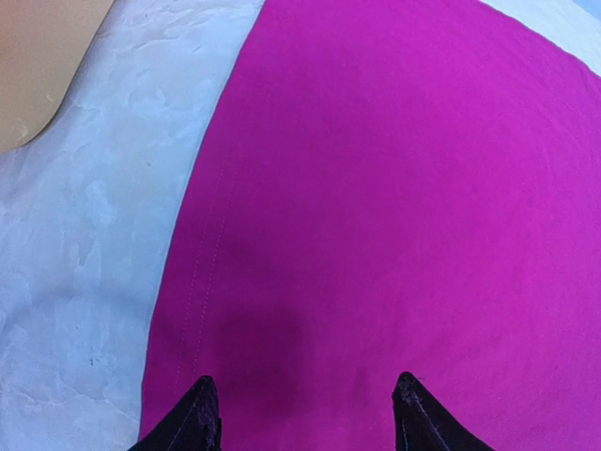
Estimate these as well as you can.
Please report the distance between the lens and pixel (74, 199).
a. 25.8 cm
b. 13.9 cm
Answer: b
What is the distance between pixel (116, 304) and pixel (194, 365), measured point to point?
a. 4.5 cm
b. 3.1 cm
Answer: a
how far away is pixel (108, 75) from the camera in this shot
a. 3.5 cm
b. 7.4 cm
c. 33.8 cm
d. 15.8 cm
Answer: d
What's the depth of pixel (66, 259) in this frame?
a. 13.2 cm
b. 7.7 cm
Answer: a
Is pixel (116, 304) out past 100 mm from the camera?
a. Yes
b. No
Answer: a
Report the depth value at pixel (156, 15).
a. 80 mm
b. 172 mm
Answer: b
